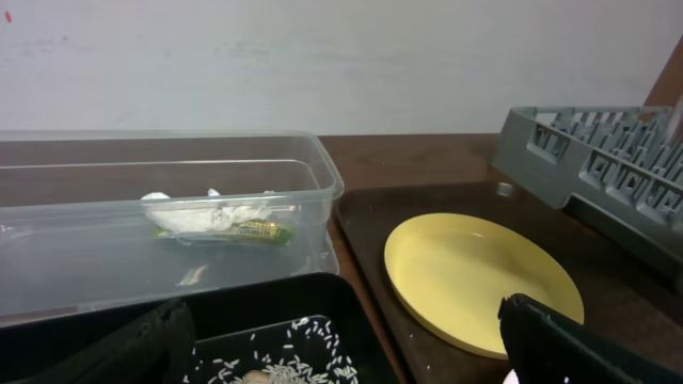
Q: Determine how far the end effector tips are from the pale-yellow plate at 461,261.
A: The fingertips are 30.3 centimeters from the pale-yellow plate at 461,261.
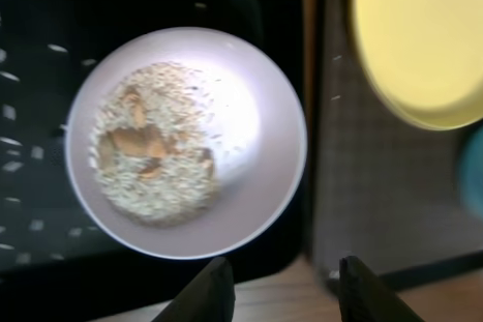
Q: Determine how far the end effector tips are from the white scrap at 13,165.
A: The fingertips are 17.0 centimeters from the white scrap at 13,165.
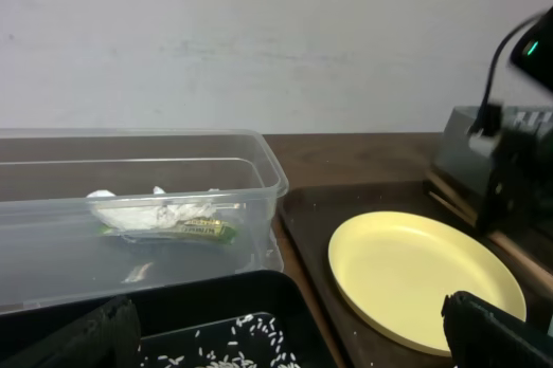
Q: Determine how far the end effector tips are from the pale-yellow plate at 405,259.
A: The fingertips are 30.3 centimeters from the pale-yellow plate at 405,259.
